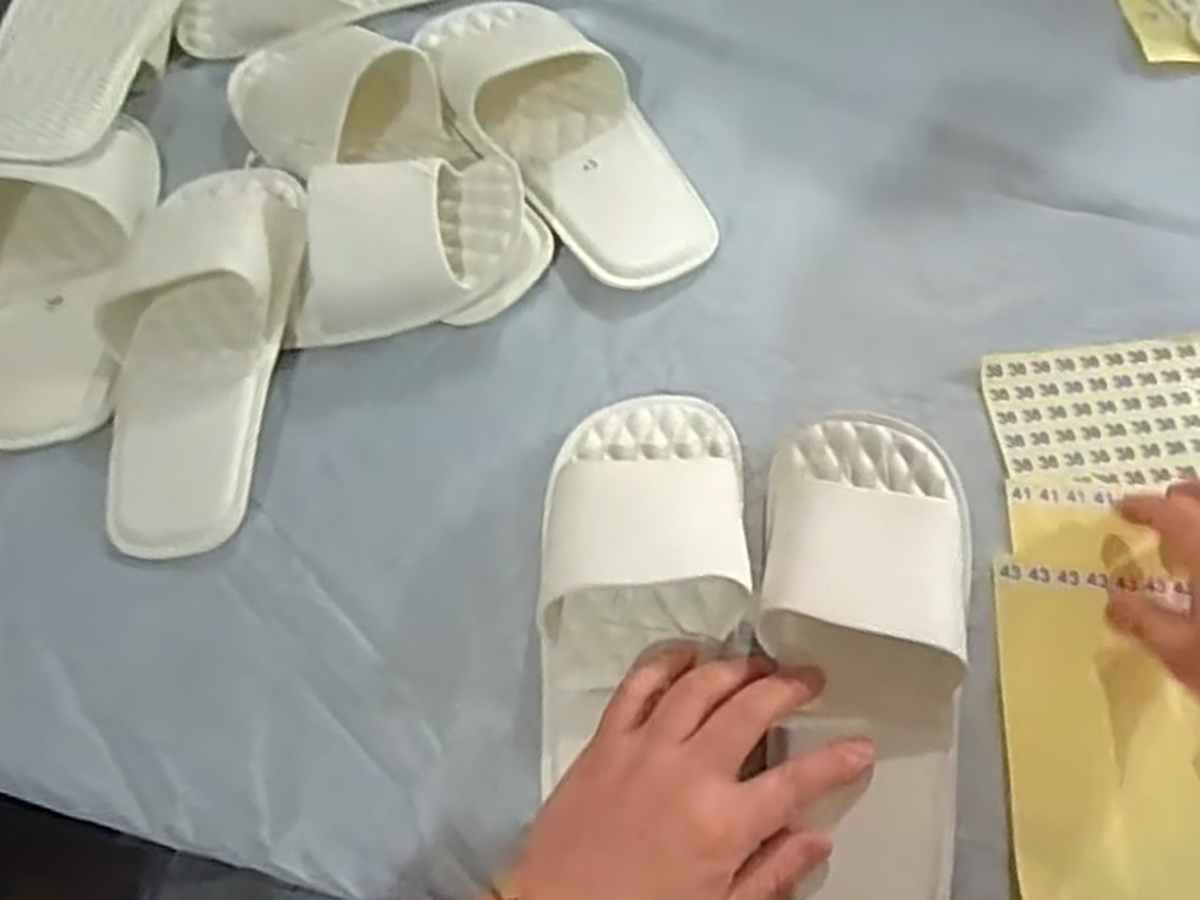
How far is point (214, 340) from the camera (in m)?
0.492
